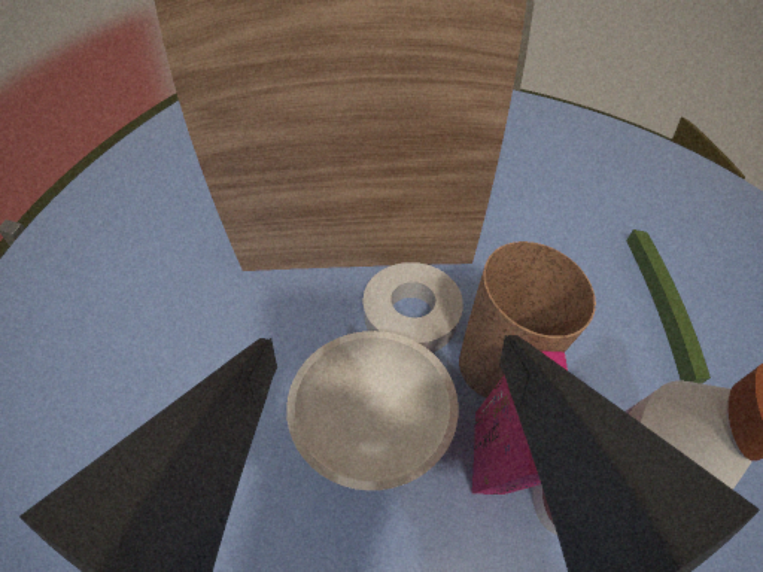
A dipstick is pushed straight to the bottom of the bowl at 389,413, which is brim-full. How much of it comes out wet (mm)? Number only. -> 32
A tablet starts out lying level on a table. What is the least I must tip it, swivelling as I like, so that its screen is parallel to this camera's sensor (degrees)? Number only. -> 39
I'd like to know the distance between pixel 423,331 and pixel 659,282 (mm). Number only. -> 247
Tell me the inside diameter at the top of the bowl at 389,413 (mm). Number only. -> 84
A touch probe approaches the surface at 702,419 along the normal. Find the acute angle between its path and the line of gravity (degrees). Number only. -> 57
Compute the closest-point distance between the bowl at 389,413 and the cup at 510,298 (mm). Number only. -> 18
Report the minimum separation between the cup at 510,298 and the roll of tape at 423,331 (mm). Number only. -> 9
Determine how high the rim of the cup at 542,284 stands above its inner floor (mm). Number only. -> 84
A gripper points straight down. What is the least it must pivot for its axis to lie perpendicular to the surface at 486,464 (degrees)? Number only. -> 90
